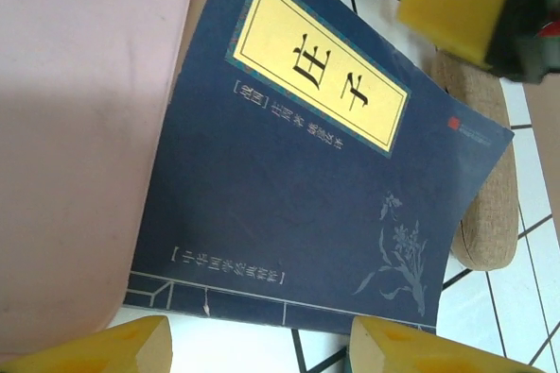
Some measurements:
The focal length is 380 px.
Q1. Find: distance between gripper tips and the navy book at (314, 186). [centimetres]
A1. Roughly 7.6 cm.

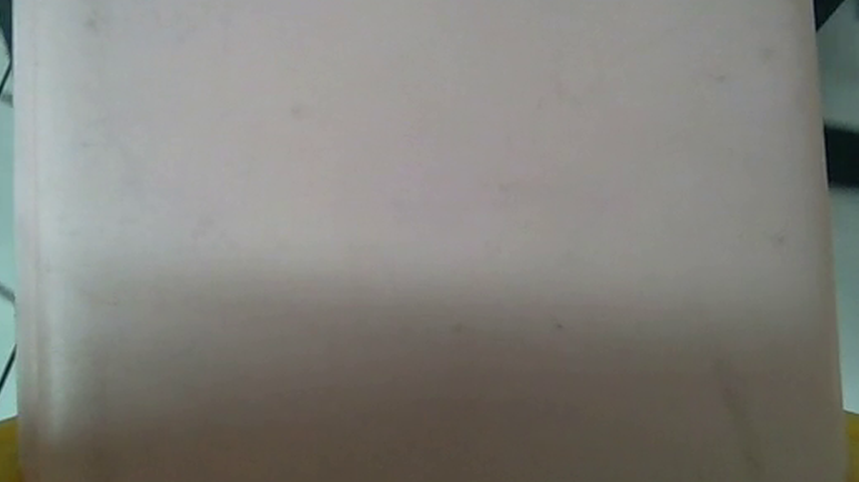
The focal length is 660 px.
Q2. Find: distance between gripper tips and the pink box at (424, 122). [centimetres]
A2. Roughly 4.8 cm.

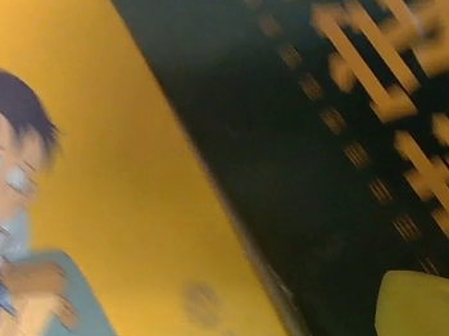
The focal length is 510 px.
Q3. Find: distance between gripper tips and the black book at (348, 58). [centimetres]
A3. Roughly 6.1 cm.

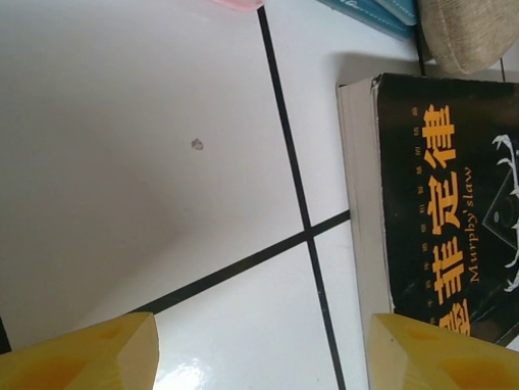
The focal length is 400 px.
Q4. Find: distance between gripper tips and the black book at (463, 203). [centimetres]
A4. Roughly 14.0 cm.

